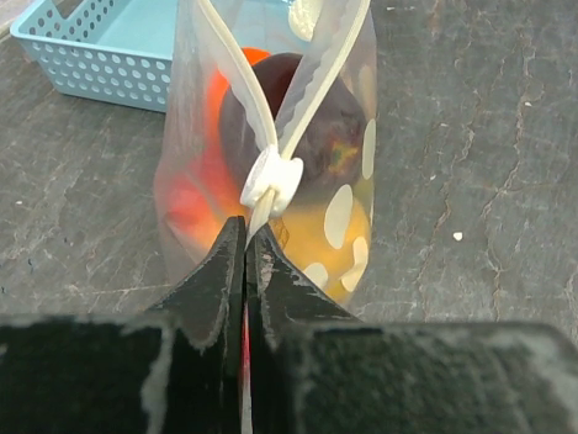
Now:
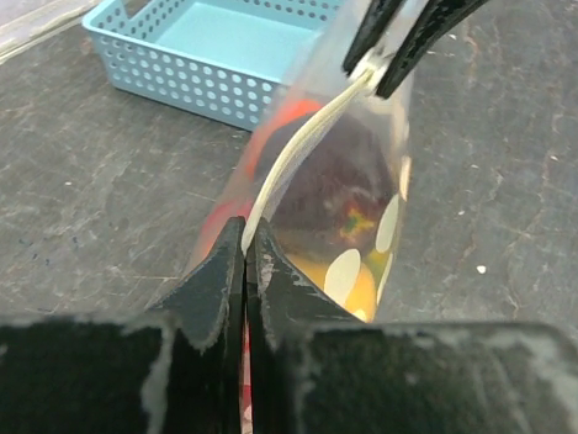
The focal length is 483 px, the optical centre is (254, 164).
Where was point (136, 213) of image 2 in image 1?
[91, 225]
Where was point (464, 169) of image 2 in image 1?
[432, 129]
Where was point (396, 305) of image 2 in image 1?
[369, 287]
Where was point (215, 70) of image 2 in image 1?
[153, 63]
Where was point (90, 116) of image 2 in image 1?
[38, 127]
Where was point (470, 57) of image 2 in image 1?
[431, 7]
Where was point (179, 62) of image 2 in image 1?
[115, 58]
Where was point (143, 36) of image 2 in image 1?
[84, 35]
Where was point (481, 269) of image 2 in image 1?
[457, 236]
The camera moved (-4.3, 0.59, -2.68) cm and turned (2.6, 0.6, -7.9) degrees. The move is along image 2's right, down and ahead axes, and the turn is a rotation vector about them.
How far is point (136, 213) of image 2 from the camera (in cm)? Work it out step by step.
Same point in image 1: (91, 225)
Lens distortion: small
With the camera's turn undone = (91, 225) rotated by (-2.6, -0.6, 7.9) degrees = (76, 224)
Shift in x = 76 - 136 = -60 px
Pixels from centre = 76 - 254 = -178 px
Depth = (focal length * move right - pixels from centre * move ahead) / shift = (483 * (-4.3) - (-178) * (-2.68)) / (-60) = (-2076.9 - 477.04) / (-60) = -2553.94 / (-60) = 42.6 cm
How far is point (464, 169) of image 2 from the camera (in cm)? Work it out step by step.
Same point in image 1: (432, 129)
Lens distortion: small
With the camera's turn undone = (432, 129) rotated by (-2.6, -0.6, 7.9) degrees = (428, 175)
Shift in x = 428 - 464 = -36 px
Pixels from centre = 428 - 254 = 174 px
Depth = (focal length * move right - pixels from centre * move ahead) / shift = (483 * (-4.3) - 174 * (-2.68)) / (-36) = (-2076.9 - (-466.32)) / (-36) = -1610.58 / (-36) = 44.7 cm
